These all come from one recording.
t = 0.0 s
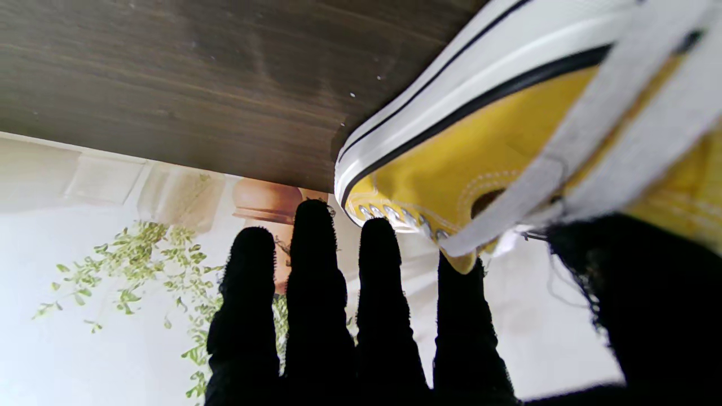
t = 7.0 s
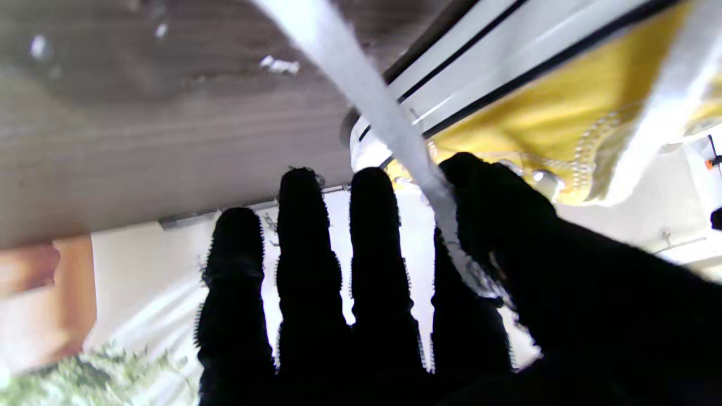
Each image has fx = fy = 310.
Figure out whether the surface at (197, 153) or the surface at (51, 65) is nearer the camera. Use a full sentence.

Looking at the surface at (51, 65) and the surface at (197, 153), what sits nearer the lens is the surface at (51, 65).

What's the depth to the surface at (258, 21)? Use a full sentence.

The surface at (258, 21) sits 86 mm from the camera.

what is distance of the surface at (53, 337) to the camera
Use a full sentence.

Relative to the camera, the surface at (53, 337) sits at a depth of 301 mm.

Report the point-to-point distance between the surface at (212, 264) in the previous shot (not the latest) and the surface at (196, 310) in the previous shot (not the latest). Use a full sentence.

Going straight from the surface at (212, 264) in the previous shot (not the latest) to the surface at (196, 310) in the previous shot (not the latest) covers 44 mm.

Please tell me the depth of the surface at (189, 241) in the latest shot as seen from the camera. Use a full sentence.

The camera depth at the surface at (189, 241) in the latest shot is 374 mm.

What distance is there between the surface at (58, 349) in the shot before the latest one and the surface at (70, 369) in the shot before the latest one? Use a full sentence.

A straight line from the surface at (58, 349) in the shot before the latest one to the surface at (70, 369) in the shot before the latest one would be 20 mm long.

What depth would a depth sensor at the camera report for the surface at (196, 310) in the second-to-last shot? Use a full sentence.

The surface at (196, 310) in the second-to-last shot sits 285 mm from the camera.

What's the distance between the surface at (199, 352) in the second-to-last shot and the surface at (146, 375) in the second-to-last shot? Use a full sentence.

The Euclidean distance from the surface at (199, 352) in the second-to-last shot to the surface at (146, 375) in the second-to-last shot measures 41 mm.

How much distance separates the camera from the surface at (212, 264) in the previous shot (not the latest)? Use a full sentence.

The depth of the surface at (212, 264) in the previous shot (not the latest) is 304 mm.

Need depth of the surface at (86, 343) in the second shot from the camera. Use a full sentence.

The camera sees the surface at (86, 343) in the second shot at a depth of 308 mm.

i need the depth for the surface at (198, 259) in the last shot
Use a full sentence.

Along the camera's viewing axis, the surface at (198, 259) in the last shot is 373 mm out.

